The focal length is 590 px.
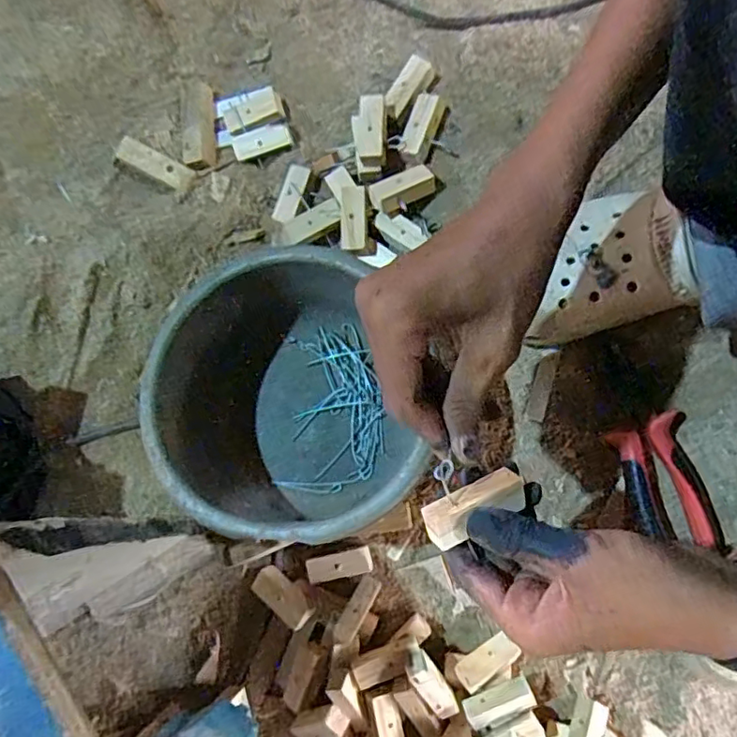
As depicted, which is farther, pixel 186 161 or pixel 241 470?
pixel 186 161

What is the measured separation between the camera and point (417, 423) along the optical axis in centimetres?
28.7

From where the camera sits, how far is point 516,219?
0.280 metres

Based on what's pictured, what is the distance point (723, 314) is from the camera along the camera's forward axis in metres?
0.383

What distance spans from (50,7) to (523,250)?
0.568 meters

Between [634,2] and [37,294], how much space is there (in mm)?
508

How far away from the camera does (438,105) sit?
51.3 centimetres

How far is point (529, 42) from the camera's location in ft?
1.745

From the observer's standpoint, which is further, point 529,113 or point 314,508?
point 529,113

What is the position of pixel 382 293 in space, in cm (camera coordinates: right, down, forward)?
(0.7, -3.3, 27.5)

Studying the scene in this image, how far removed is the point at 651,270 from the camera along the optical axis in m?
0.412

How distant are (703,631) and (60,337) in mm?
544

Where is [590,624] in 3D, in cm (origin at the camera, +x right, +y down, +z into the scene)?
(10.4, 12.0, 25.9)

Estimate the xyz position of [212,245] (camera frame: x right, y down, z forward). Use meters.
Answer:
(-0.139, -0.107, 0.556)

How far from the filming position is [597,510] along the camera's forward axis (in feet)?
1.483

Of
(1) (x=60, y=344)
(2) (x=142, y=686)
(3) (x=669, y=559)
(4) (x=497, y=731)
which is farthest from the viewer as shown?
(1) (x=60, y=344)

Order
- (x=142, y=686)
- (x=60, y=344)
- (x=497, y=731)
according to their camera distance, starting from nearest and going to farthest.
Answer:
(x=497, y=731)
(x=142, y=686)
(x=60, y=344)

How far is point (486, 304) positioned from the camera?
27.6 cm

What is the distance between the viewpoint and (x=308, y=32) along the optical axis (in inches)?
22.50

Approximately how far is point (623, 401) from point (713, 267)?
13.4 centimetres

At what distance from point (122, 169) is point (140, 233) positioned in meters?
0.065

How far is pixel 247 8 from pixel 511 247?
1.469 ft

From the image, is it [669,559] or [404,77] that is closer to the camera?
[669,559]
